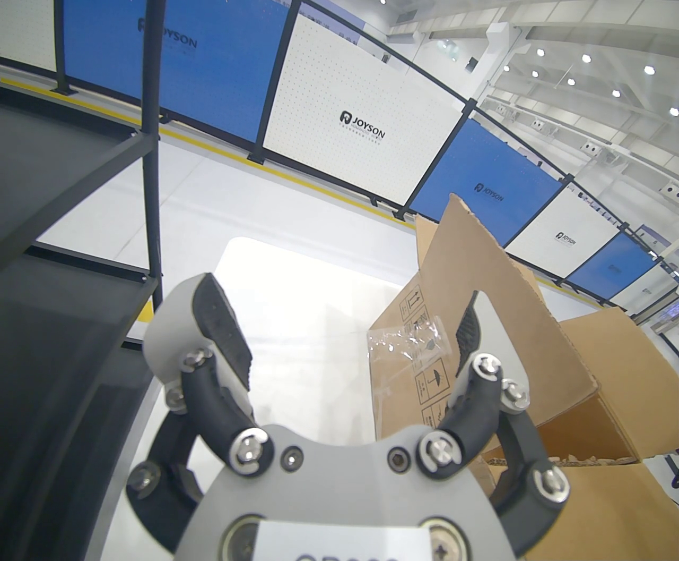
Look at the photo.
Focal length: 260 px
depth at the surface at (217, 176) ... 1.77 m
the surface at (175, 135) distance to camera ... 1.88 m
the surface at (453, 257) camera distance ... 0.26 m
